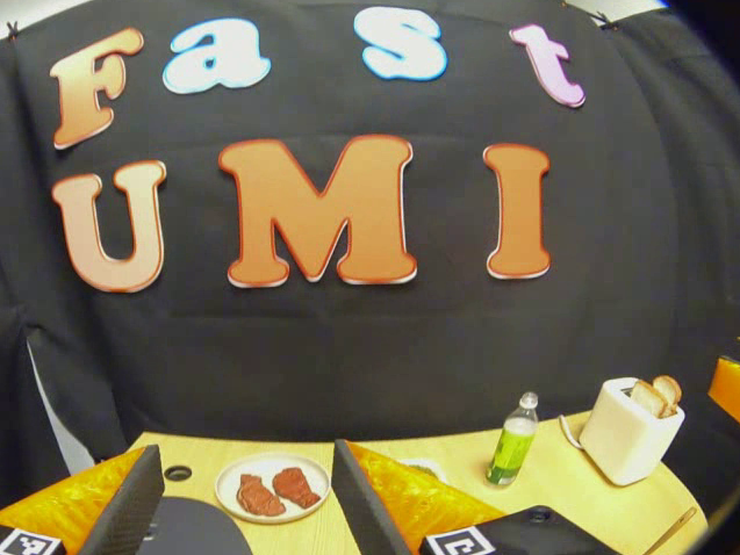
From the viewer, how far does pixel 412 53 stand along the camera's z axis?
652 mm

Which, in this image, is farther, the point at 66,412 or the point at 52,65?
the point at 66,412

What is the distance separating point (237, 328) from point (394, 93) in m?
0.642

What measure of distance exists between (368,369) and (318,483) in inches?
11.19

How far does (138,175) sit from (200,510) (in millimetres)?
720

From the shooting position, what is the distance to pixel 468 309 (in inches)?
29.66

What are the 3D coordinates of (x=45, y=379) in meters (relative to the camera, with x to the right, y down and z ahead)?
(-0.928, 0.349, 0.743)

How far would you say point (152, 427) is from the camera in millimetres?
798

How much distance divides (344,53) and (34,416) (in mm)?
1363

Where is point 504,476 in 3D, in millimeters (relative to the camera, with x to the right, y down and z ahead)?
(271, 373, 540)

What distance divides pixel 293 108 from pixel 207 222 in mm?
317

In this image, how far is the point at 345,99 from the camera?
656mm

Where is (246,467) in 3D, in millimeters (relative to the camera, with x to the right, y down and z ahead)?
(-211, 420, 604)

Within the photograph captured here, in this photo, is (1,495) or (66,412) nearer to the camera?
(1,495)

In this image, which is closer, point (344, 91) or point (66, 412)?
point (344, 91)

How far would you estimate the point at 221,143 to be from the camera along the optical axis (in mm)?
654

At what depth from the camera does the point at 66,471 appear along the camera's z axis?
2.576ft

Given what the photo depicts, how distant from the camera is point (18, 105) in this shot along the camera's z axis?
59.3 centimetres

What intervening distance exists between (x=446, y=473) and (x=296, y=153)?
74.1cm

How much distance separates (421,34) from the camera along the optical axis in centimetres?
64.9

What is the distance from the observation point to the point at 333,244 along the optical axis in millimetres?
701
